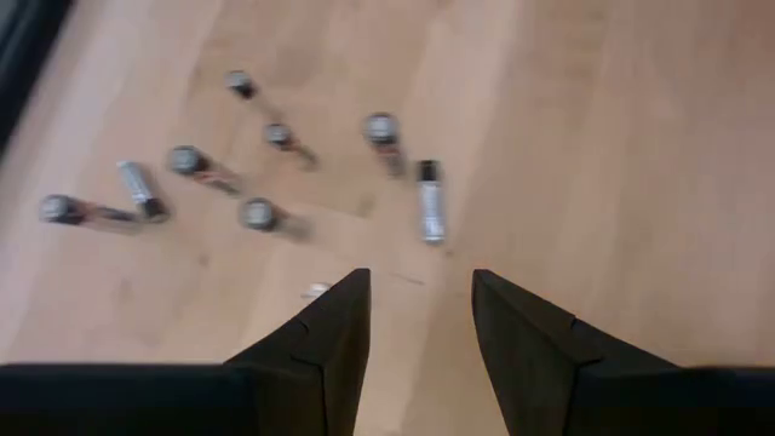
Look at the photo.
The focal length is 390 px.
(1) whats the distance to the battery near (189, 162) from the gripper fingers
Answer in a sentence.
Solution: The gap from the gripper tips to the battery near (189, 162) is around 13.3 cm.
